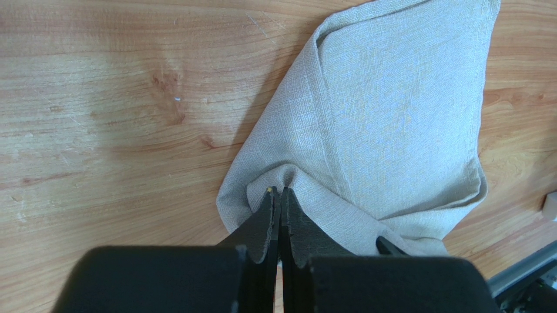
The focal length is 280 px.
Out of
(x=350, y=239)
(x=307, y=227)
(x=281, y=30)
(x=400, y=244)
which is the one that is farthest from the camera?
(x=400, y=244)

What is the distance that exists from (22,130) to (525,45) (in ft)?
1.19

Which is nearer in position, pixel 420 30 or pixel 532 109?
pixel 420 30

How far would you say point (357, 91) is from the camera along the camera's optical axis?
0.18 metres

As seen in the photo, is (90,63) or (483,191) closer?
(90,63)

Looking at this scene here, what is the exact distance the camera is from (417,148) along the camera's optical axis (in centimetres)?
22.3

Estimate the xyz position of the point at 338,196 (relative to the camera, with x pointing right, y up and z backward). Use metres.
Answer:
(0.039, -0.026, -0.197)

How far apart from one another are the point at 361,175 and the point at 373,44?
88mm

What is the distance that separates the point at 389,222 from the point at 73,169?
0.714ft

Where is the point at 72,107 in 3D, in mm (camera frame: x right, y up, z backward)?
(-87, 22, -116)

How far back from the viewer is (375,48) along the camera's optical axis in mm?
173

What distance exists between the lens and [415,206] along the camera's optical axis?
24.7cm

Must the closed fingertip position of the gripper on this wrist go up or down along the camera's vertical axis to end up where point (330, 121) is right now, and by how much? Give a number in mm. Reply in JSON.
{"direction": "up", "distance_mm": 42}

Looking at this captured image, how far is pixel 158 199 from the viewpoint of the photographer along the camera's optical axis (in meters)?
0.14

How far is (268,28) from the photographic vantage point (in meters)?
0.14

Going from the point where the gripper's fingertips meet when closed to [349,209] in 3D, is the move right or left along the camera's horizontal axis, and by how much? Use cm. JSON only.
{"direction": "right", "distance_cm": 4.9}

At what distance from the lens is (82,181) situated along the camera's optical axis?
12.7cm

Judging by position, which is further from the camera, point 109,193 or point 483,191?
point 483,191

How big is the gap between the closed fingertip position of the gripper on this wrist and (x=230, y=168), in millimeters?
32

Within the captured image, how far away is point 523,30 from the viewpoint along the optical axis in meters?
0.24

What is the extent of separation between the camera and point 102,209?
0.13 meters

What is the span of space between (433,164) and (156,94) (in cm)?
21.9

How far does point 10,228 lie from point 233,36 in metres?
0.13

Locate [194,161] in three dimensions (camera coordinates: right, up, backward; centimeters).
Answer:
(-4.6, -0.1, -14.7)

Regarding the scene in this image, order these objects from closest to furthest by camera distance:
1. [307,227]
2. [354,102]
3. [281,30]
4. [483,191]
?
1. [307,227]
2. [281,30]
3. [354,102]
4. [483,191]

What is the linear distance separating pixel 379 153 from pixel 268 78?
0.338ft

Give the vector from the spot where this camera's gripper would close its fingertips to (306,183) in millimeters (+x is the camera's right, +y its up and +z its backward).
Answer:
(16, 4, -26)
